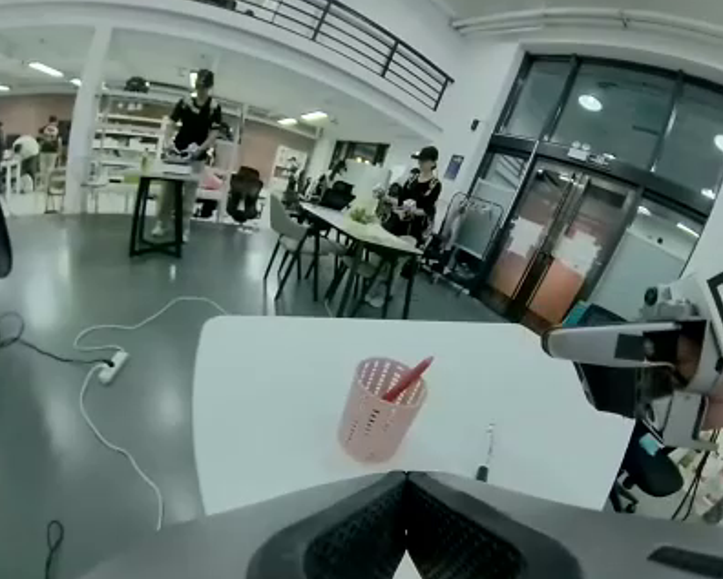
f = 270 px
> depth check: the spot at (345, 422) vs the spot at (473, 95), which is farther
spot at (473, 95)
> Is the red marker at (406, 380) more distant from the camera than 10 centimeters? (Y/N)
Y
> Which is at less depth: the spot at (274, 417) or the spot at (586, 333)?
spot at (586, 333)
